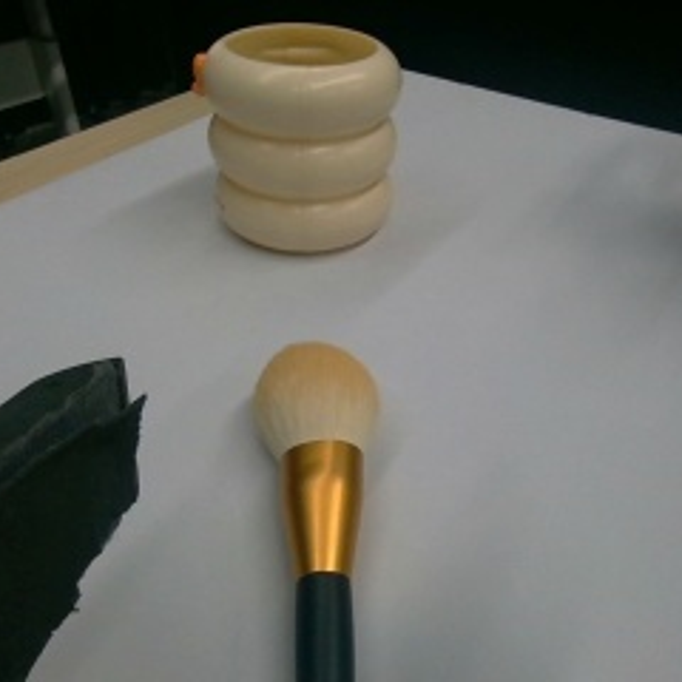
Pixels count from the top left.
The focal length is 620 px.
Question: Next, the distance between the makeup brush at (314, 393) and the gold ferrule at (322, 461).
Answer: 2.6 cm

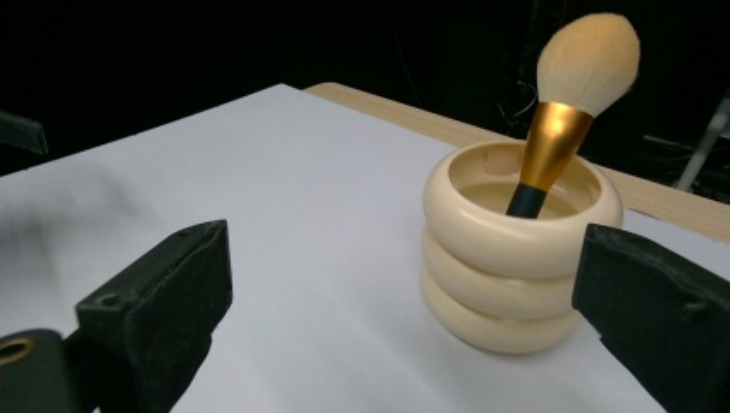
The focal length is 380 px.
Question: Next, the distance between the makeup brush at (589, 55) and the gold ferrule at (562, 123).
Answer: 3.5 cm

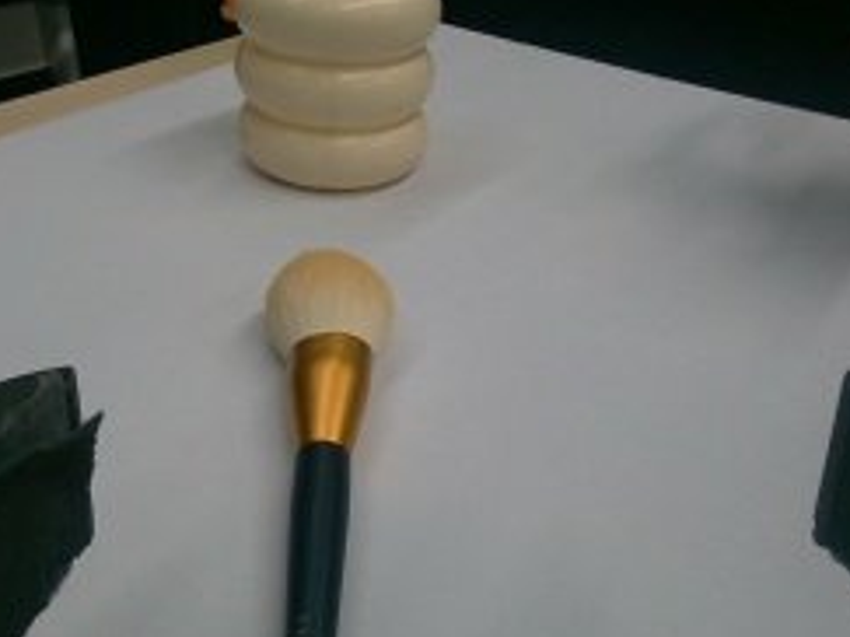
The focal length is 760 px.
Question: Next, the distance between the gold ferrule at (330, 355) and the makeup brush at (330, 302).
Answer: 2.2 cm

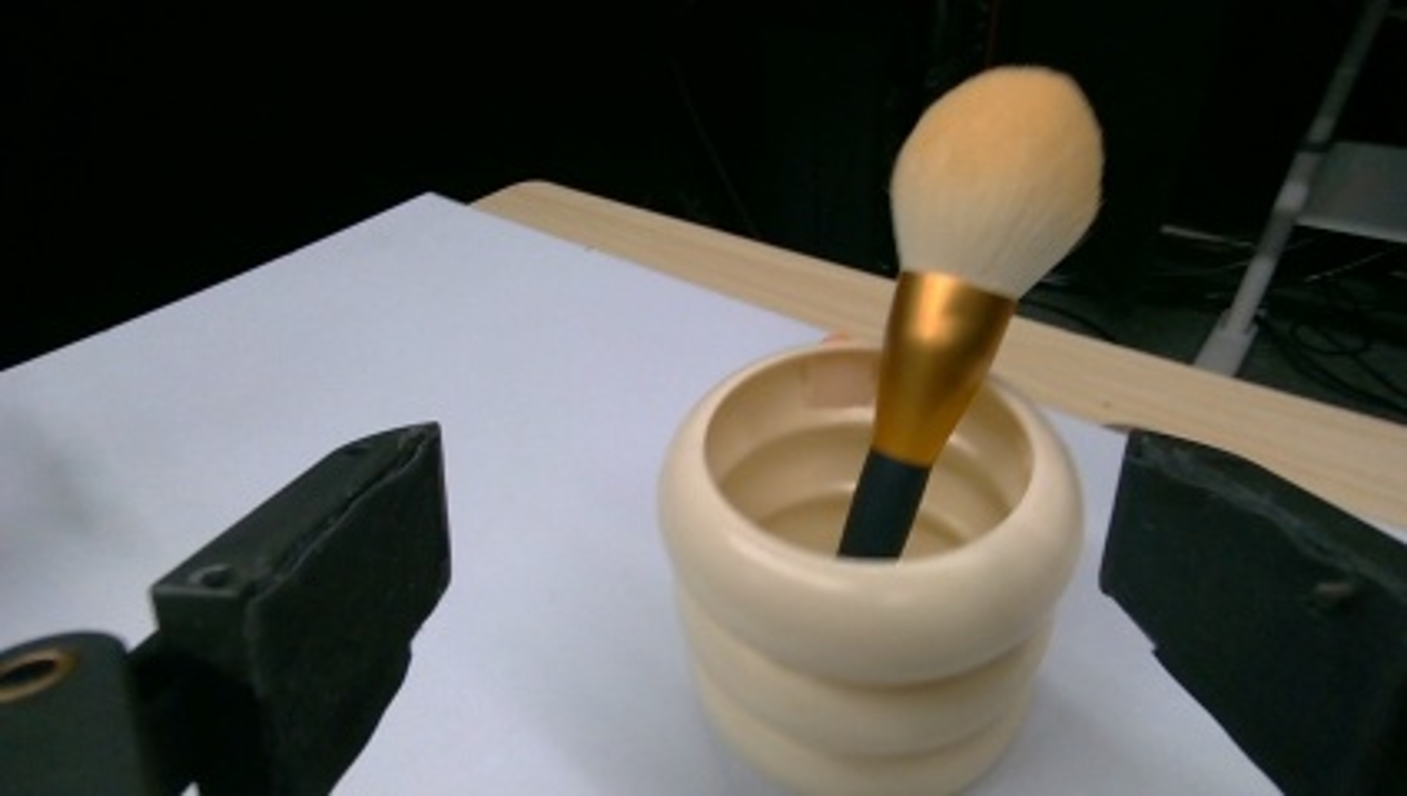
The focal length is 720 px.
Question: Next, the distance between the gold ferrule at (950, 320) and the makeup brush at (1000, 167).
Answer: 3.6 cm

